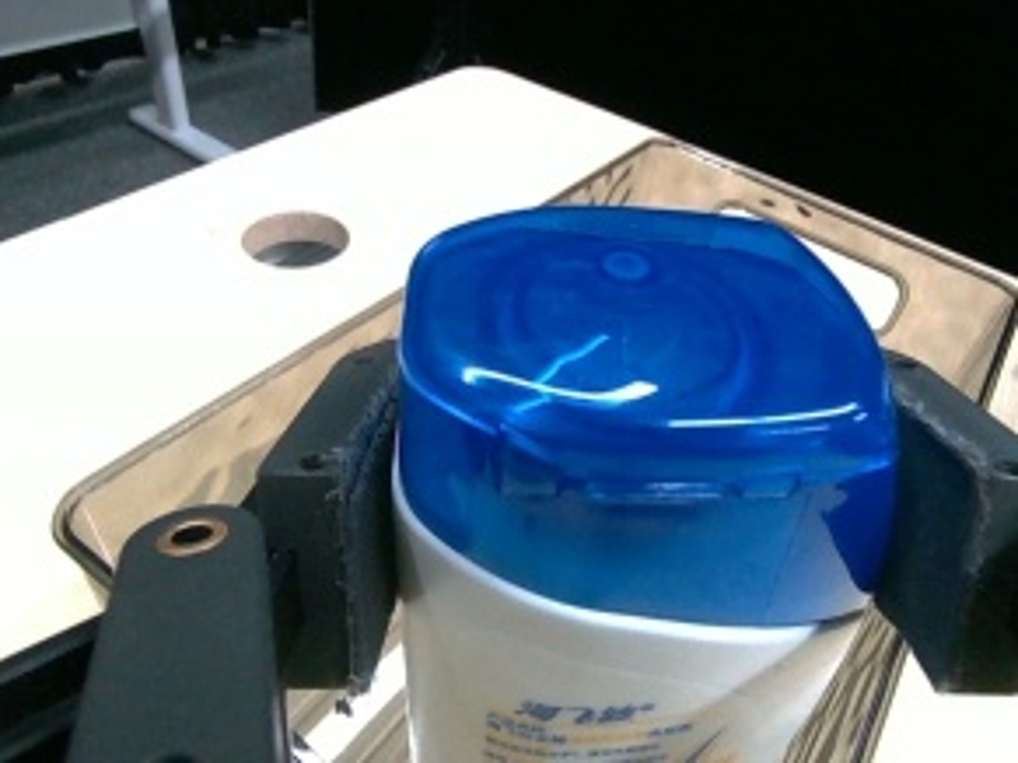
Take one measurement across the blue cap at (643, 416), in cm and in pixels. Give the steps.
Real size ≈ 4.7 cm
Endpoints: (404, 416), (890, 416)
Size in the image = 890 − 404 = 486 px
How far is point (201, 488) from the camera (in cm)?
18.5
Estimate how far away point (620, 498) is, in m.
0.067
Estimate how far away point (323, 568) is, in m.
0.072
